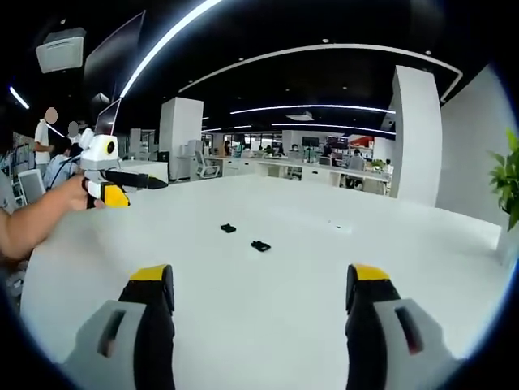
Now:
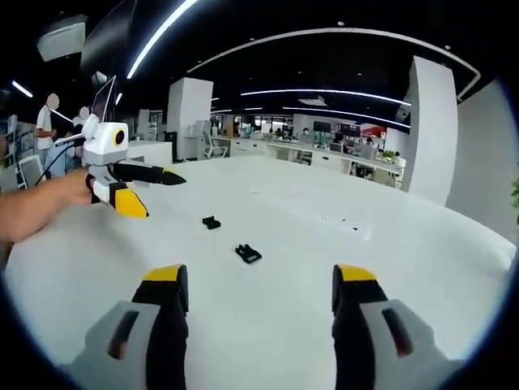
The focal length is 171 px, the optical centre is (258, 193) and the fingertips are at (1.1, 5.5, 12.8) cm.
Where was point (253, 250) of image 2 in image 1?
[266, 244]
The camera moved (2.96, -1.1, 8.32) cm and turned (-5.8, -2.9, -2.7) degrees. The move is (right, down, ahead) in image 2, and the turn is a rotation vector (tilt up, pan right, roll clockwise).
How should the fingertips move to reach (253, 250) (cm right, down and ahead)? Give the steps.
Match in image 1: (266, 244)
Lens distortion: small
Without the rotation = (266, 244) rotated by (5.8, 2.9, 2.7) degrees = (272, 226)
Shift in y = 226 - 250 = -24 px
Pixels from centre = 226 - 193 = 33 px
Depth = (focal length * move down - pixels from centre * move ahead) / shift = (171 * (-1.1) - 33 * 8.32) / (-24) = (-188.1 - 274.56) / (-24) = -462.66 / (-24) = 19.3 cm
Right of the camera ≈ -0.6 cm
Down from the camera ≈ 6.6 cm
Offset = (right, down, depth) - fingertips = (-0.6, 6.6, 19.3) - (1.1, 5.5, 12.8) = (-1.7, 1.1, 6.5) cm
Between the fingers? no
